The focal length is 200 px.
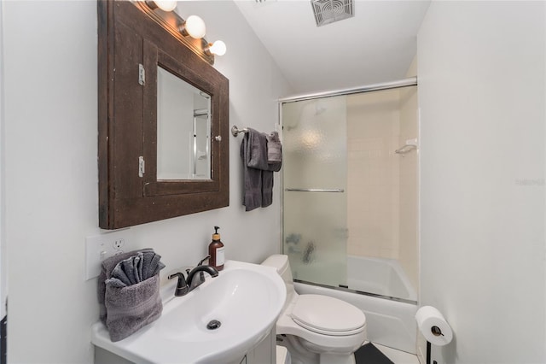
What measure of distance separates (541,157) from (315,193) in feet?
4.75

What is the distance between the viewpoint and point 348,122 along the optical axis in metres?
2.59

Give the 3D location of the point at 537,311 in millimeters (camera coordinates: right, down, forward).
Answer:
(713, 348, 548)

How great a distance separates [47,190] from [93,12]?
54 cm

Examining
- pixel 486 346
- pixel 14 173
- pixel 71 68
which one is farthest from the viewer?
pixel 486 346

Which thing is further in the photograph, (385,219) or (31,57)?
(385,219)

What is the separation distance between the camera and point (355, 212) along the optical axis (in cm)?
258

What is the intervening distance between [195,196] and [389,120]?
240 cm

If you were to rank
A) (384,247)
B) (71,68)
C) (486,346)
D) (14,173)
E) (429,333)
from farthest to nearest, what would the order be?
(384,247), (429,333), (486,346), (71,68), (14,173)

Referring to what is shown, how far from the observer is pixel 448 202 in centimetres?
106

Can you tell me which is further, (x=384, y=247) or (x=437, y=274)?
(x=384, y=247)

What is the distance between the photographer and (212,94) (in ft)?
3.36

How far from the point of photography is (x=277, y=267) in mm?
1441

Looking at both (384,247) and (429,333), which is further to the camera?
(384,247)

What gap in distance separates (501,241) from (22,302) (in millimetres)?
1366

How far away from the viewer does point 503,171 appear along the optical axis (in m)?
0.66

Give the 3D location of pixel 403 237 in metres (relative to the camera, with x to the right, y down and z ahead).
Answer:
(1.37, 0.57, 2.12)

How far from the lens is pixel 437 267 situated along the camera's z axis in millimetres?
1210

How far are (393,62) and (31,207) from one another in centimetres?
249

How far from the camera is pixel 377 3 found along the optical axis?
1253 millimetres

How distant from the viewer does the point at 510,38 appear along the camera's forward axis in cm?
63

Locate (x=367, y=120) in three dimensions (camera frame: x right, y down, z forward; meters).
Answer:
(1.15, -0.75, 2.49)

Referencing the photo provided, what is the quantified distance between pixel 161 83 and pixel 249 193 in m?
0.76
